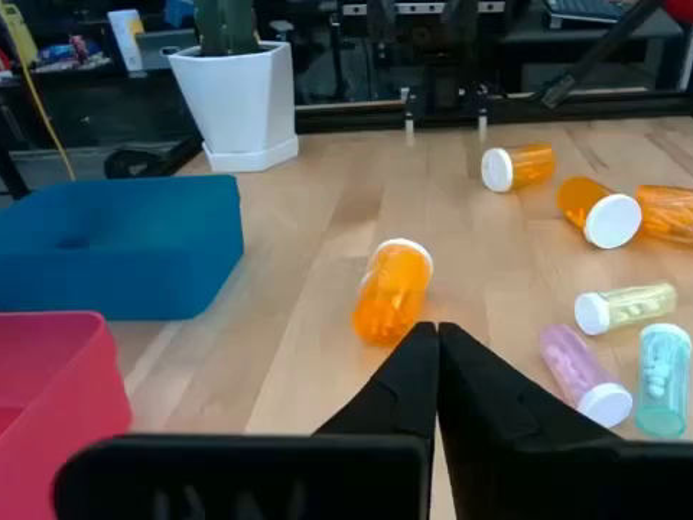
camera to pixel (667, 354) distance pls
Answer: 24.1 centimetres
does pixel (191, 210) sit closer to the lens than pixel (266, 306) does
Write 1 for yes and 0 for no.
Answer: 0
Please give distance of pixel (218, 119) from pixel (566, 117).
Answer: 49.1 centimetres
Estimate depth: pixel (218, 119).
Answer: 60.1 centimetres
